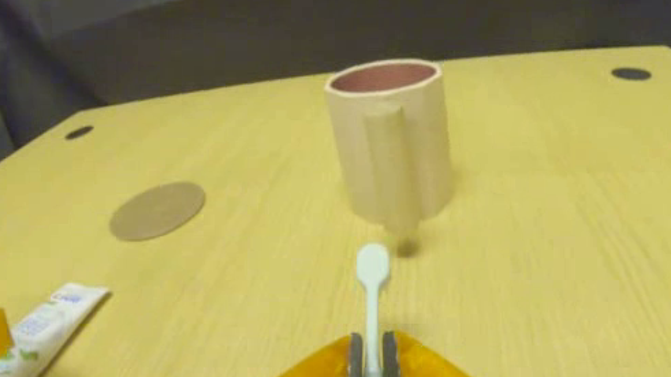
The handled cup has a width of 7.4 cm.
The actual distance between the counter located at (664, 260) and the handled cup located at (391, 140) is close to 18.5 cm.
The depth of the counter is 21.5 cm.
